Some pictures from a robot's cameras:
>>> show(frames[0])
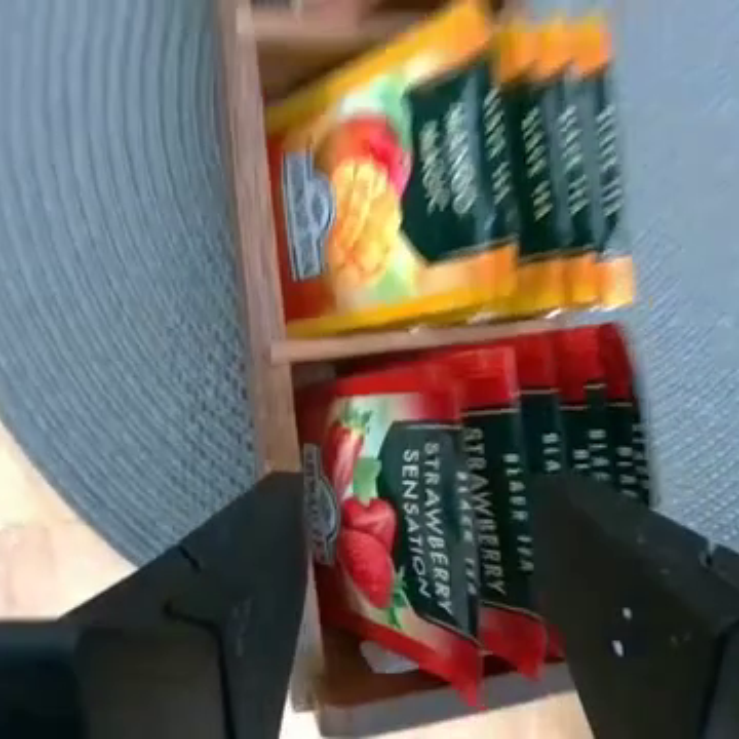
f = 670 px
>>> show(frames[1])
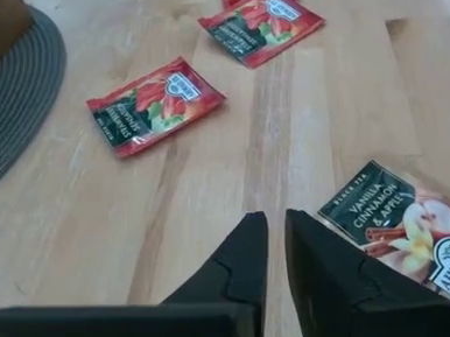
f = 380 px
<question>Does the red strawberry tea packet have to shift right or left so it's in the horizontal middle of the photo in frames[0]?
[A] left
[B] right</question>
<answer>[A] left</answer>
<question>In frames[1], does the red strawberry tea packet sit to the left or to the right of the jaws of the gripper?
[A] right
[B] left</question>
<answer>[B] left</answer>
